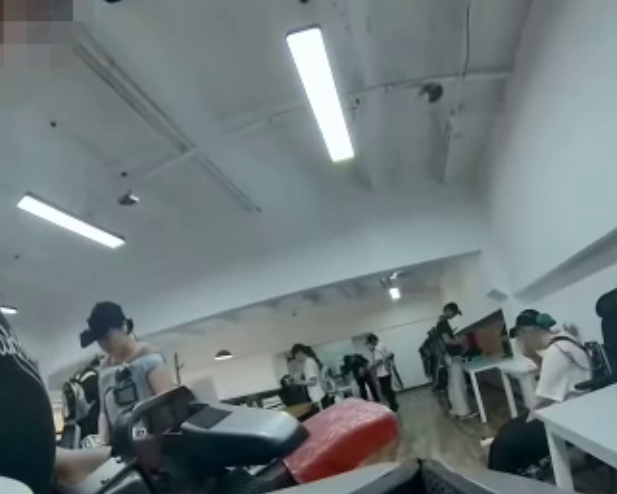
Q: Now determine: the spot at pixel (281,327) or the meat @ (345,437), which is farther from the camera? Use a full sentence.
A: Of the two, the spot at pixel (281,327) and the meat @ (345,437), the farther is the spot at pixel (281,327).
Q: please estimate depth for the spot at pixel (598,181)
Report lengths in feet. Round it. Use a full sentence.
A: The z-distance from the camera to the spot at pixel (598,181) is 4 feet.
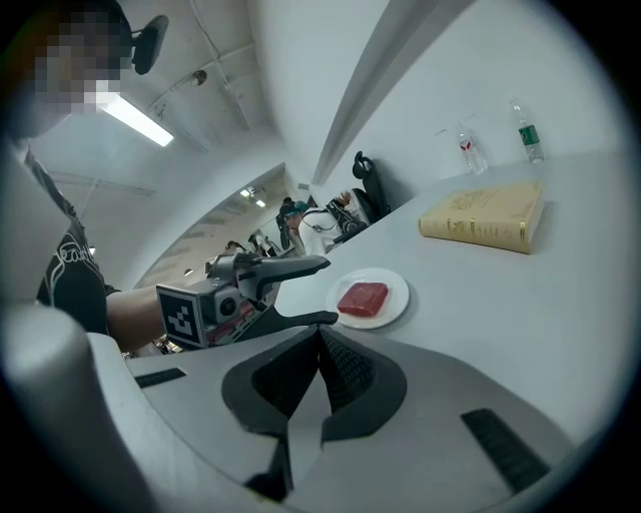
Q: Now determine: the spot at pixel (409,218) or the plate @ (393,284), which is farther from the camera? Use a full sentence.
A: Of the two, the spot at pixel (409,218) and the plate @ (393,284), the farther is the spot at pixel (409,218).
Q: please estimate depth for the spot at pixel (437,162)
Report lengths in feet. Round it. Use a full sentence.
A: The z-distance from the camera to the spot at pixel (437,162) is 2 feet.
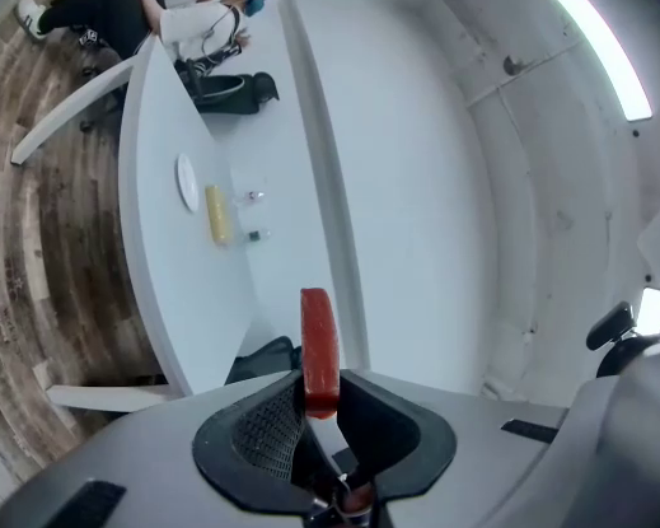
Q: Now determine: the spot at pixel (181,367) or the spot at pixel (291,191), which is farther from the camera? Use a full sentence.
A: Of the two, the spot at pixel (181,367) and the spot at pixel (291,191), the farther is the spot at pixel (291,191).
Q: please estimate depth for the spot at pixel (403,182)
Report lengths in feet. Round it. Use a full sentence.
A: The z-distance from the camera to the spot at pixel (403,182) is 4 feet.
